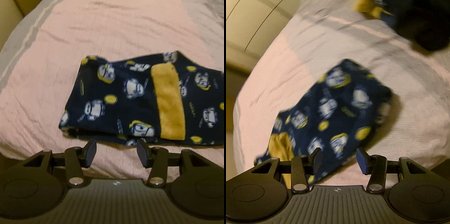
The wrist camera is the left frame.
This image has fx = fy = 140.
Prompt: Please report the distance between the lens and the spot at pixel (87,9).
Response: Around 0.607 m

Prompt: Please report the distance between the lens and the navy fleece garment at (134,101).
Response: Around 0.324 m

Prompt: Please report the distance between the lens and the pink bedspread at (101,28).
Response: Around 0.523 m

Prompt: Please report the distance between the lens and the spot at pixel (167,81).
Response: Around 0.314 m

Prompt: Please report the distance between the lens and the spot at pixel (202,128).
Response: Around 0.295 m

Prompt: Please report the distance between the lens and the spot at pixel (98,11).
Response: Around 0.585 m

